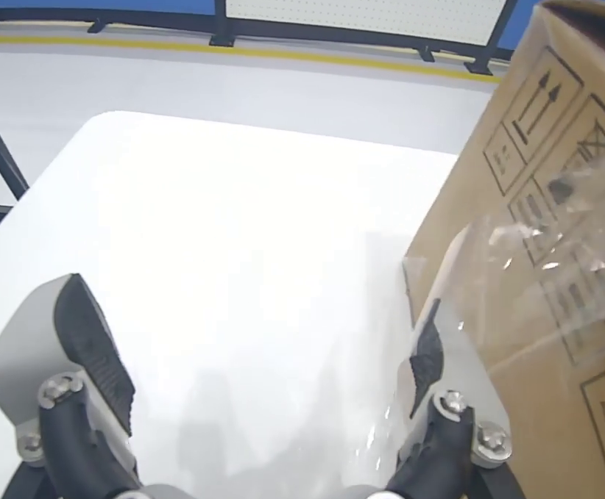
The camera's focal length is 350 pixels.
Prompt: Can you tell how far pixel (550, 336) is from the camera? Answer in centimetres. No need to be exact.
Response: Roughly 12 cm.

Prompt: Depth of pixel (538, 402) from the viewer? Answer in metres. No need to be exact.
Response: I'd say 0.12 m.

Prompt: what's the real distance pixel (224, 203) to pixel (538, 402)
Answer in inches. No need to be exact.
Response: About 9 in apart.

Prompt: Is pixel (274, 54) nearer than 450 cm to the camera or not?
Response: Yep.

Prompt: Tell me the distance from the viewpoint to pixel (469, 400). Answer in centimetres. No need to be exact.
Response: 8 cm, roughly.

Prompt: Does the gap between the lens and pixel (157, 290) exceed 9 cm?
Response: Yep.

